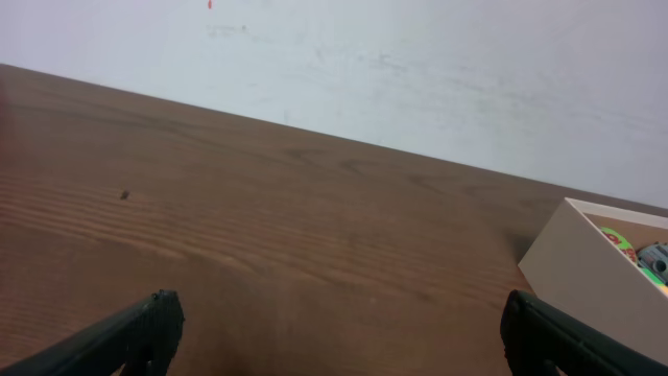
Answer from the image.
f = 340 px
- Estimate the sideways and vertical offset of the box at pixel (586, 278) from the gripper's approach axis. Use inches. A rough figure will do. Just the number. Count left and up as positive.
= (-9, -6)
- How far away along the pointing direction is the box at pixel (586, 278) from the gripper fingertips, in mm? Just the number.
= 175
